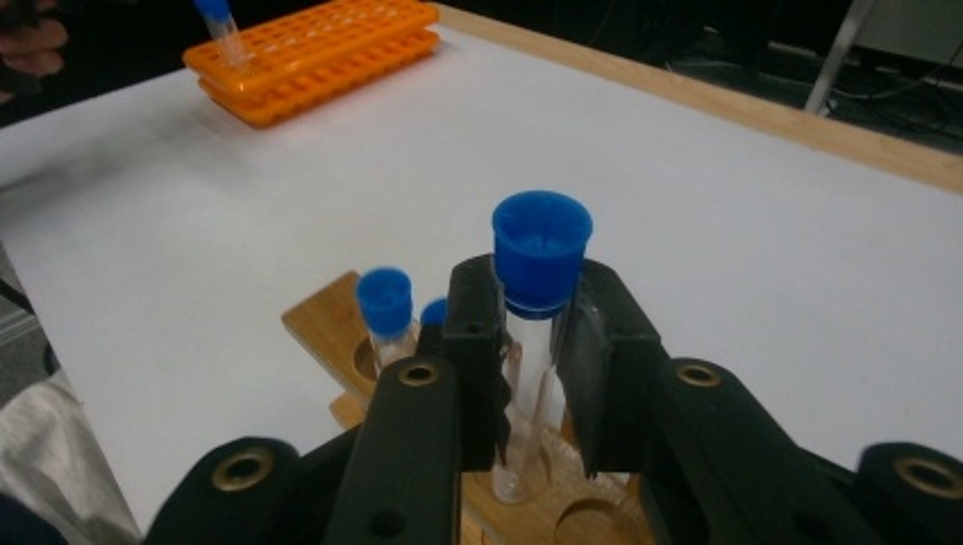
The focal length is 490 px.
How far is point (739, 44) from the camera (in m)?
1.652
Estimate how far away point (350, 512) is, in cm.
4.8
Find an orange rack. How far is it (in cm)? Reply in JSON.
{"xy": [332, 46], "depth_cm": 47.6}
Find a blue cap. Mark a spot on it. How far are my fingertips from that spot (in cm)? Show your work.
Where the fingertips would meet: at (519, 309), depth ~ 11.2 cm
Blue cap: at (382, 291), depth ~ 14.3 cm
Forward = object depth - fingertip depth = 14.3 - 11.2 = 3.1 cm
Right of the fingertips ~ -3.7 cm
Down from the fingertips ~ -0.3 cm
Total distance = sqrt(forward**2 + right**2 + down**2) = sqrt(3.1**2 + (-3.7)**2 + (-0.3)**2) = 4.8 cm
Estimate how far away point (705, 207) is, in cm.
35.6
